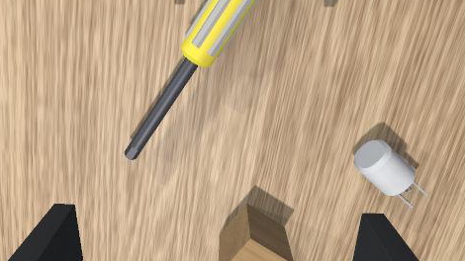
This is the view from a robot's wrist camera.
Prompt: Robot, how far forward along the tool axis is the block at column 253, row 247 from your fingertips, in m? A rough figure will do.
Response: Looks like 0.09 meters.

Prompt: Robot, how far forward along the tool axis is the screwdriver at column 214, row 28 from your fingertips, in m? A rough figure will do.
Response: Looks like 0.11 meters.

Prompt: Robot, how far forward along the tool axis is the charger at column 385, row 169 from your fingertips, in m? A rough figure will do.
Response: Looks like 0.11 meters.

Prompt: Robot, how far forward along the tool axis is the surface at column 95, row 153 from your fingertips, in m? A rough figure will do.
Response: Looks like 0.13 meters.

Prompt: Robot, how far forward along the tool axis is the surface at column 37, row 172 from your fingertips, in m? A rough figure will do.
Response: Looks like 0.13 meters.

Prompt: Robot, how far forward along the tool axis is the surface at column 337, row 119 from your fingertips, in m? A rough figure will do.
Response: Looks like 0.14 meters.

